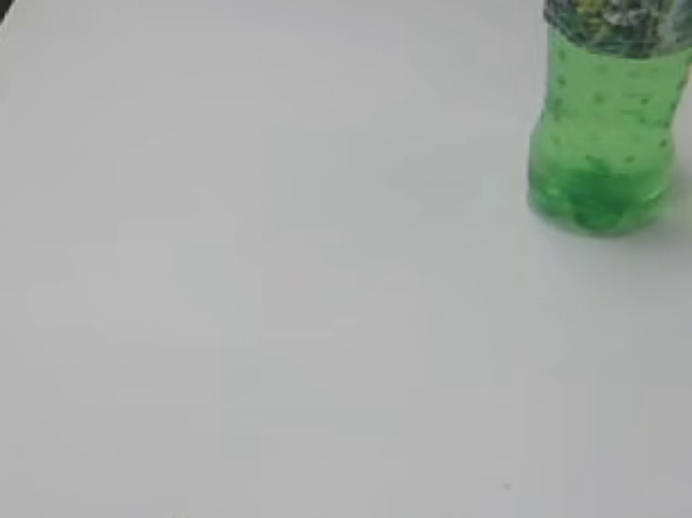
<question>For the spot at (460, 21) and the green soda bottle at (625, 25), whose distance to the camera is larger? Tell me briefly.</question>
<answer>The spot at (460, 21) is the more distant one.</answer>
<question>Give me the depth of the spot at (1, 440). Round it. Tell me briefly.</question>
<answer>0.41 m.</answer>
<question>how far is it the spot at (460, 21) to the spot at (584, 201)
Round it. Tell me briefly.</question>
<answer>Straight line: 0.17 m.</answer>
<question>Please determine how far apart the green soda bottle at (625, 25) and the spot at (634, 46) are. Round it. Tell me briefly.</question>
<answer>Close to 0.01 m.</answer>
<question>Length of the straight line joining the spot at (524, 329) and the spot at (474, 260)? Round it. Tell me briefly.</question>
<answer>I get 0.04 m.</answer>
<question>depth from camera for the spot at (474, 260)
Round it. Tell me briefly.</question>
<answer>Its depth is about 0.47 m.</answer>
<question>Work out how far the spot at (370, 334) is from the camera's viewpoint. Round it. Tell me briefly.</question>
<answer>The spot at (370, 334) sits about 0.44 m away.</answer>
